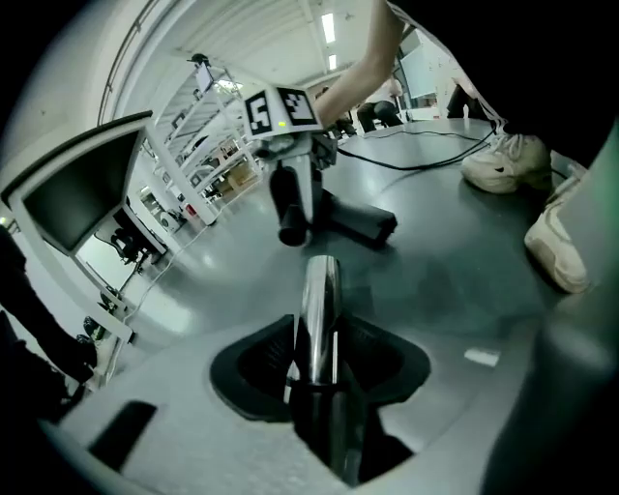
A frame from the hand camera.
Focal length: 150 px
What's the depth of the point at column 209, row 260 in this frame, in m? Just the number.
0.390

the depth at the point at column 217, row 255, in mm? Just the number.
388

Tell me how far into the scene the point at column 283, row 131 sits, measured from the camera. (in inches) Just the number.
5.7

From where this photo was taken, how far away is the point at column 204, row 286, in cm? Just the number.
29.7

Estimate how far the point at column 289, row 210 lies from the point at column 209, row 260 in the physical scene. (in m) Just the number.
0.343

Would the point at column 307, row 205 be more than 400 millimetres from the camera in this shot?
No.

